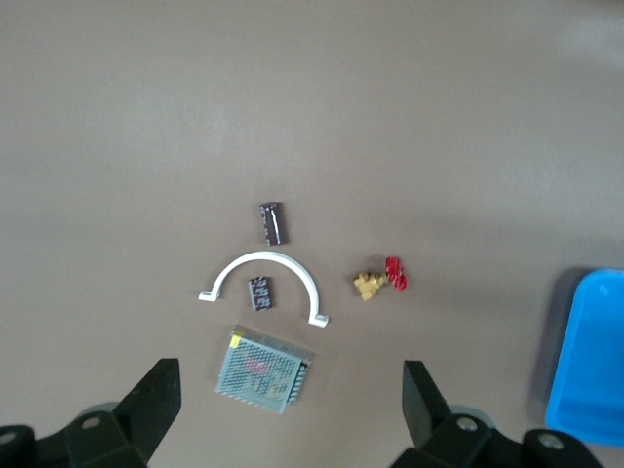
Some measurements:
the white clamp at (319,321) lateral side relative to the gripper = right
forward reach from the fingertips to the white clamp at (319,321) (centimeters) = 40
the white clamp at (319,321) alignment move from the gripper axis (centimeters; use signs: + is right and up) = 2, -10
